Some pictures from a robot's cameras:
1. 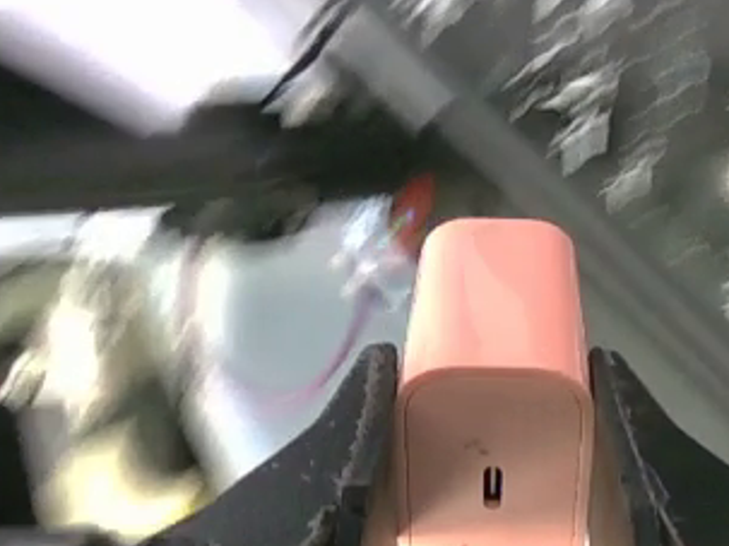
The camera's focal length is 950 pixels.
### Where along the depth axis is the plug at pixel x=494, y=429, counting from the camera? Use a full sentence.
The camera sees the plug at pixel x=494, y=429 at a depth of 5 inches.

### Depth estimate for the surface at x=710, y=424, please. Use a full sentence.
Relative to the camera, the surface at x=710, y=424 sits at a depth of 15 inches.

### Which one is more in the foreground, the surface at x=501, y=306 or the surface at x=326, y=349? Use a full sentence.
The nearer to the camera, of the surface at x=501, y=306 and the surface at x=326, y=349, is the surface at x=501, y=306.

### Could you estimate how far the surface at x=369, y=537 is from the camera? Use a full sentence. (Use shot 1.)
The surface at x=369, y=537 has a depth from the camera of 4 inches.

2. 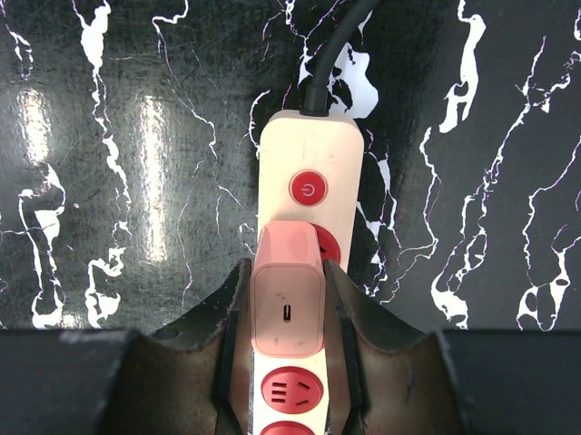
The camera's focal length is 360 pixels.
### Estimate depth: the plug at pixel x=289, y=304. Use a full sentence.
The depth of the plug at pixel x=289, y=304 is 5 inches.

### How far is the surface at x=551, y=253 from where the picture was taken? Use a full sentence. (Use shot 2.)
Measured from the camera, the surface at x=551, y=253 is 8 inches away.

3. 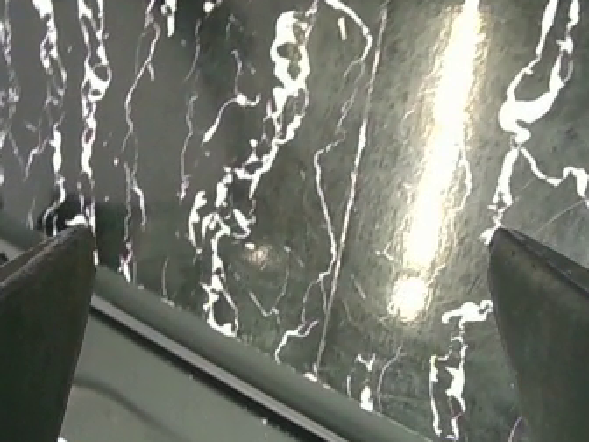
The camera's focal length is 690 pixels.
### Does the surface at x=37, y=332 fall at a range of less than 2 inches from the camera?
no

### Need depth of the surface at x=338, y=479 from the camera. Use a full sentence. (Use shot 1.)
The camera is separated from the surface at x=338, y=479 by 4 inches.

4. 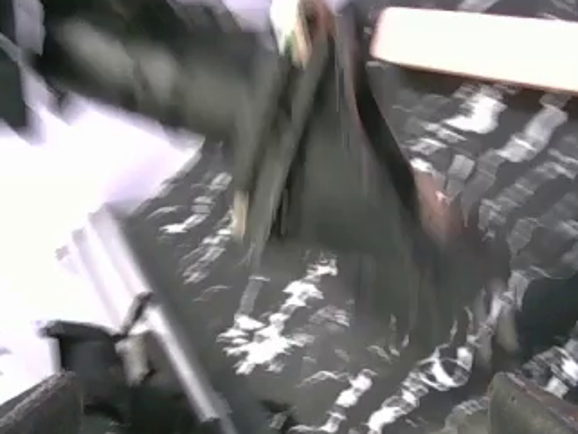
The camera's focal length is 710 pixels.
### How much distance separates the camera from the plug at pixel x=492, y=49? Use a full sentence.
From the viewpoint of this photo, the plug at pixel x=492, y=49 is 22 inches away.

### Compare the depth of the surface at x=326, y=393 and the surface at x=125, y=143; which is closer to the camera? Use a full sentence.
The surface at x=326, y=393 and the surface at x=125, y=143 differ in depth, and the closer of them is the surface at x=326, y=393.

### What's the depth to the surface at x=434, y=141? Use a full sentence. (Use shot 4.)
The camera is separated from the surface at x=434, y=141 by 23 inches.

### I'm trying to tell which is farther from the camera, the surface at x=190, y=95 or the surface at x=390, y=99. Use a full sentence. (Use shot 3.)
Of the surface at x=190, y=95 and the surface at x=390, y=99, the more distant from the viewpoint is the surface at x=190, y=95.

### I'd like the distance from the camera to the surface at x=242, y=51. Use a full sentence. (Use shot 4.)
The surface at x=242, y=51 lies at roughly 12 inches from the camera.

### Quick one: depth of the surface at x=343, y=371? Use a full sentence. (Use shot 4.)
In camera coordinates, the surface at x=343, y=371 has a depth of 21 inches.

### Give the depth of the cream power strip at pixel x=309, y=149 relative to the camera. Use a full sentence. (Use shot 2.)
Looking through the camera, the cream power strip at pixel x=309, y=149 is about 6 inches away.

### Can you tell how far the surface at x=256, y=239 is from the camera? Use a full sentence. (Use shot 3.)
The camera's distance to the surface at x=256, y=239 comes out to 16 inches.

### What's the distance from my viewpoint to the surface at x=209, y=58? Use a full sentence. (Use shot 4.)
Looking through the camera, the surface at x=209, y=58 is about 12 inches away.

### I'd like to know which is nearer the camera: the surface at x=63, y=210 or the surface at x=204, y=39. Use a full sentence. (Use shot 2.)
Looking at the surface at x=63, y=210 and the surface at x=204, y=39, the camera sits closer to the surface at x=204, y=39.

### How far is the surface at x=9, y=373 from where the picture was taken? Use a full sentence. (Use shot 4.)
The camera depth at the surface at x=9, y=373 is 19 inches.

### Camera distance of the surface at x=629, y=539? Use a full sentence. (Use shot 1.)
The z-distance from the camera to the surface at x=629, y=539 is 3 inches.

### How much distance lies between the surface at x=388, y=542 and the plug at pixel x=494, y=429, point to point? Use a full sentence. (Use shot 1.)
Going straight from the surface at x=388, y=542 to the plug at pixel x=494, y=429 covers 1 inch.

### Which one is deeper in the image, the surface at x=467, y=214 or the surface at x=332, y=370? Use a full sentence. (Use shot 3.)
From the camera's viewpoint, the farther of the surface at x=332, y=370 and the surface at x=467, y=214 is the surface at x=332, y=370.

